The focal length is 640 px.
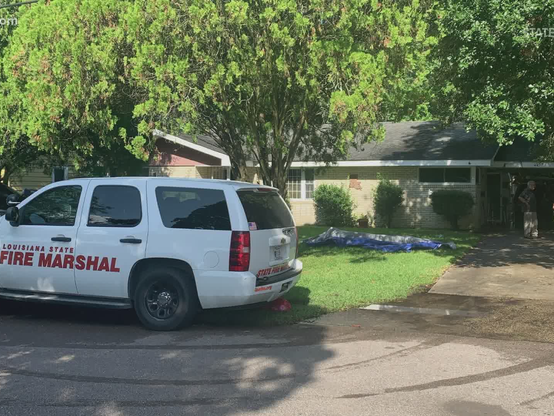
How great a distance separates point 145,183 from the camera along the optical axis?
781 cm

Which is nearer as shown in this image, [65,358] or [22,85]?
[65,358]

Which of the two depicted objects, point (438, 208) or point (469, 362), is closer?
point (469, 362)

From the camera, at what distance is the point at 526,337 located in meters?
7.11

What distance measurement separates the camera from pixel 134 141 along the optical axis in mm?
12259

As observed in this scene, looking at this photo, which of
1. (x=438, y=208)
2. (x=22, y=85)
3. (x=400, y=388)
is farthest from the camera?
(x=438, y=208)

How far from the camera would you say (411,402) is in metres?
4.95

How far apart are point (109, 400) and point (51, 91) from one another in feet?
30.0

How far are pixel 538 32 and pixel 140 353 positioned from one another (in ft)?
29.9

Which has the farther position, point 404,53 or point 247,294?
point 404,53

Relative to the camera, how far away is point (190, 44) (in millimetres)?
11600

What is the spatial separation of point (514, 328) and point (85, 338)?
16.5 feet

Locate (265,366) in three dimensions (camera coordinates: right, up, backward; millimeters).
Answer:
(-105, -1496, -6013)

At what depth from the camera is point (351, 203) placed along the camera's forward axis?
79.1 feet

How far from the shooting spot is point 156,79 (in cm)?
1172

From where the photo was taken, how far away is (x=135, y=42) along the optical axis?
460 inches

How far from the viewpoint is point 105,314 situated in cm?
870

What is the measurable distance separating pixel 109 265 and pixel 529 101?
9.07 metres

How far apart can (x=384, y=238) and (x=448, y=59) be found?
5.80 meters

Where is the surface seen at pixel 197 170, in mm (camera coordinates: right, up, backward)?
(-3087, 1462, -24997)

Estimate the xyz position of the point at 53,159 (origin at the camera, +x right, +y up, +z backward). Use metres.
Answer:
(-6.77, 1.48, -19.66)

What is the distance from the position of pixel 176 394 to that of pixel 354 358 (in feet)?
6.40

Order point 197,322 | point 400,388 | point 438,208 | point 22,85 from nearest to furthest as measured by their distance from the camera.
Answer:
1. point 400,388
2. point 197,322
3. point 22,85
4. point 438,208
